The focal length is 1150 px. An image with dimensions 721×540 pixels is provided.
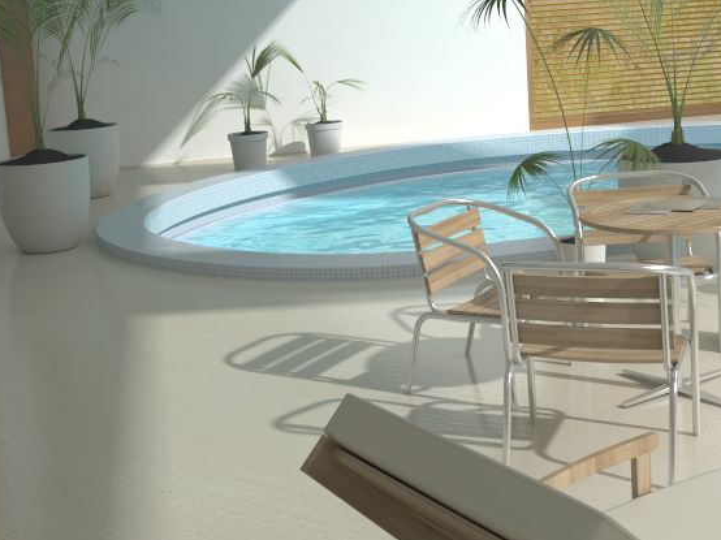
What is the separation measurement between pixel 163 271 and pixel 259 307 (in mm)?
1278

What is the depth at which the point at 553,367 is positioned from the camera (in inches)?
195

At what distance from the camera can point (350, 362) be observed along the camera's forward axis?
5.22m

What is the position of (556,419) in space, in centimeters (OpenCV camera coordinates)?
(73, 56, 436)

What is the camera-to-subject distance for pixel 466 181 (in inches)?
460

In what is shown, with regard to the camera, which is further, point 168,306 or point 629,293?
point 168,306

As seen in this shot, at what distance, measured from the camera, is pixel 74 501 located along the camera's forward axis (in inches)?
155

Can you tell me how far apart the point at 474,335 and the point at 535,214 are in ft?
14.5

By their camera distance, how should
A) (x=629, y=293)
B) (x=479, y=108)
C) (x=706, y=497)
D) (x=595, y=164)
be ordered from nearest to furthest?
(x=706, y=497), (x=629, y=293), (x=595, y=164), (x=479, y=108)

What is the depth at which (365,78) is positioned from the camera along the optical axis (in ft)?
41.7

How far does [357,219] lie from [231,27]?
11.3 feet

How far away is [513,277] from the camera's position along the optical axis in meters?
3.81

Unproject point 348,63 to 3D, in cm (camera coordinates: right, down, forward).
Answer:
(-14, -229, 1264)

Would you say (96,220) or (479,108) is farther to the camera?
(479,108)

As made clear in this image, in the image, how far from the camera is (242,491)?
12.9 ft

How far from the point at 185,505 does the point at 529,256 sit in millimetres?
3461

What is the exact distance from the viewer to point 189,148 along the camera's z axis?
12.5 metres

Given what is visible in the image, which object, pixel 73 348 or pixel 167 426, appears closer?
pixel 167 426

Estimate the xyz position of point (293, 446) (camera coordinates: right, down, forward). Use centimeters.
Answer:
(-24, 64, 429)

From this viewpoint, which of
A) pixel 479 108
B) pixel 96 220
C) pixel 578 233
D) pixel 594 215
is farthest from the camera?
pixel 479 108

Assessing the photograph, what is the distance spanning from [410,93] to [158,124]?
281cm

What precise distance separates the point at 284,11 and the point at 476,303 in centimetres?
837

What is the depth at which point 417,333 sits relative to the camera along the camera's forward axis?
4.67 m
